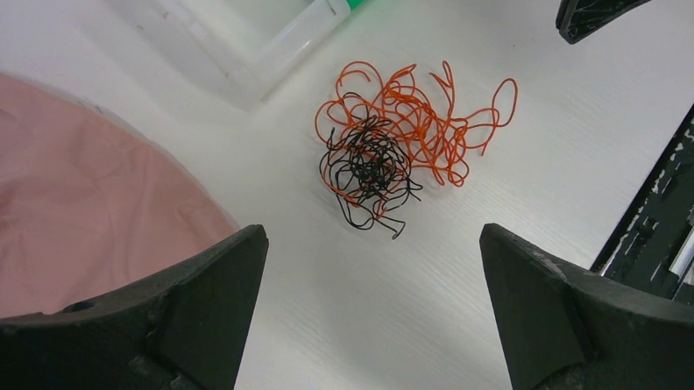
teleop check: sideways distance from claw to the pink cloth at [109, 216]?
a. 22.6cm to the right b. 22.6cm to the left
b
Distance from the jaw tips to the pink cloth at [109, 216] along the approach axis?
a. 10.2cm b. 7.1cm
a
